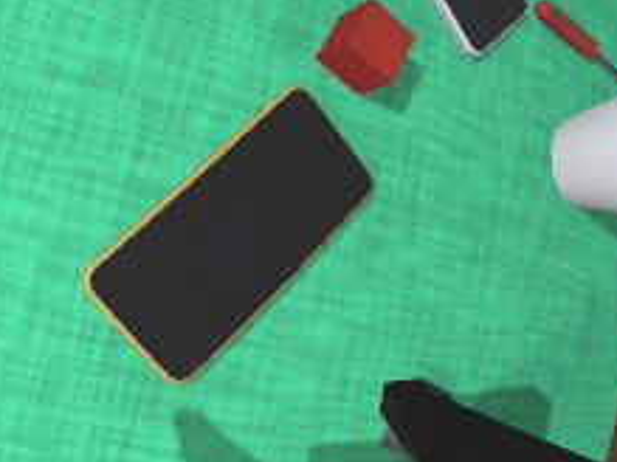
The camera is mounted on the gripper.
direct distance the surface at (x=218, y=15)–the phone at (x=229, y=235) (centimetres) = 11
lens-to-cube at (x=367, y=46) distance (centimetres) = 31
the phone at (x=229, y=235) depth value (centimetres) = 30
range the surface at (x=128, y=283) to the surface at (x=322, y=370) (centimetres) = 11
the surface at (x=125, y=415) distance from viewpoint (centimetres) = 28
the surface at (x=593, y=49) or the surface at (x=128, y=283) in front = surface at (x=128, y=283)
